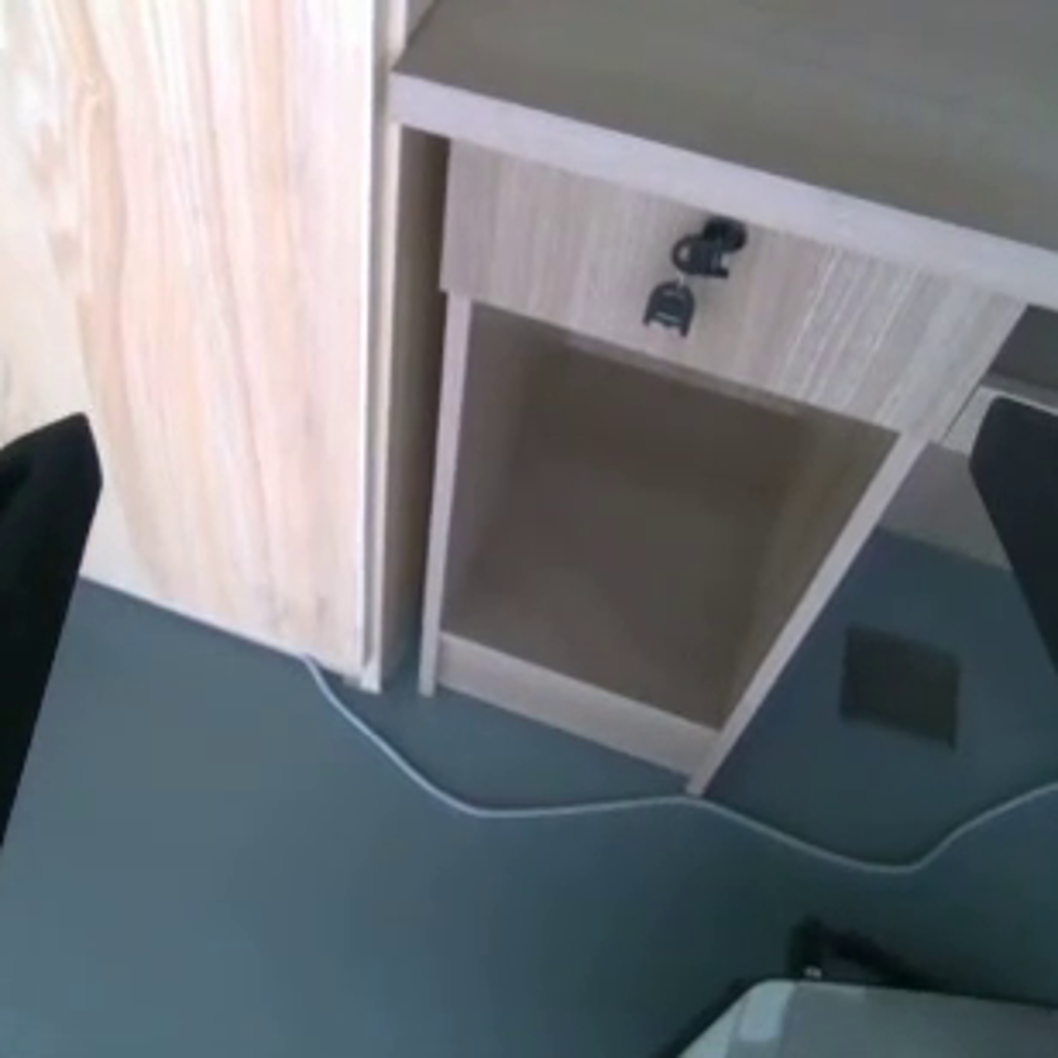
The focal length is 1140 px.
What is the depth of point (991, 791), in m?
1.036
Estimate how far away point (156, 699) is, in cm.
105.6
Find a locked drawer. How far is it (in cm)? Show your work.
Location: (736, 300)
Endpoints: (449, 219), (981, 371)
Span in the image = √((981 − 449)² + (371 − 219)²) = 553 px
True span ≈ 27.3 cm
Distance = focal length × true span ÷ span in the image = 1140 × 27.3 ÷ 553 = 56.3 cm
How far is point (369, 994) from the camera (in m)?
0.918
